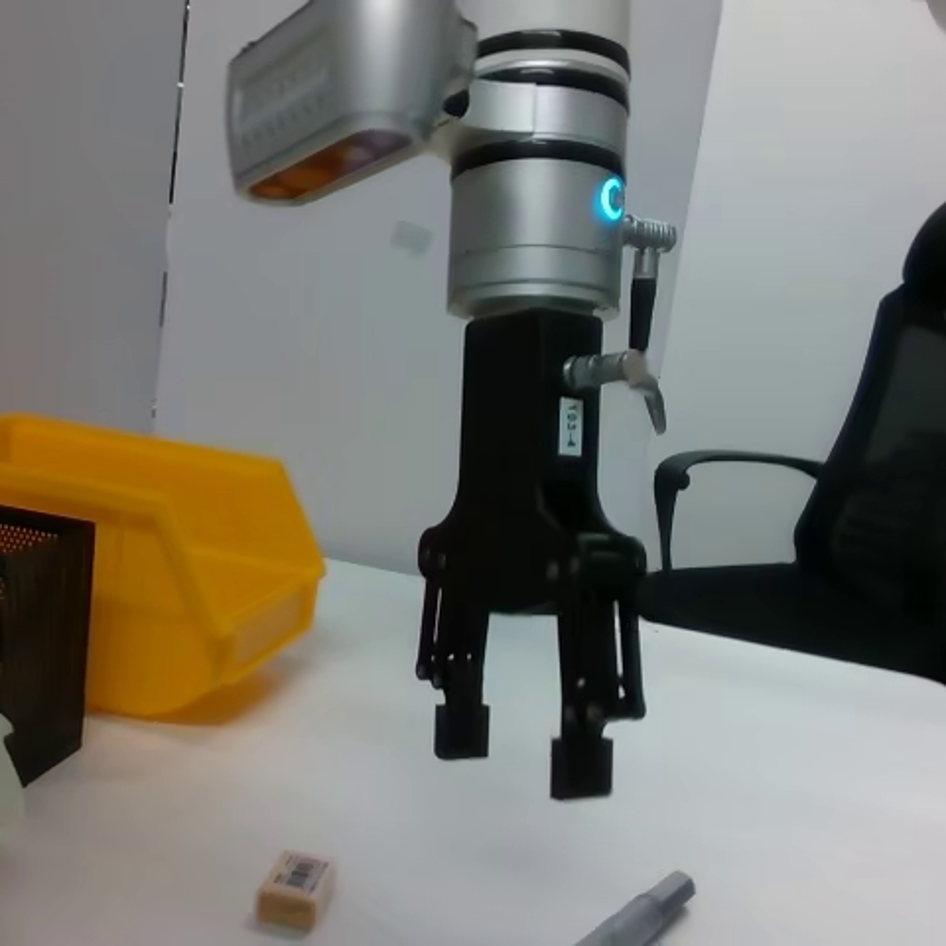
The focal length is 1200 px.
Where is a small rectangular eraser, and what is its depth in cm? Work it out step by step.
Pixel: (298, 887)
Edge pixels: (265, 879), (319, 903)
Apparent size = sqrt((319 - 265)**2 + (903 - 879)**2) = 59 px
Real size ~ 2.2 cm
Distance from the camera = focal length * real size / apparent size = 1200 * 2.2 / 59 = 44.7 cm
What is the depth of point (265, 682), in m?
0.672
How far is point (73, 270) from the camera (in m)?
0.848
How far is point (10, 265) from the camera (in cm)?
78.4
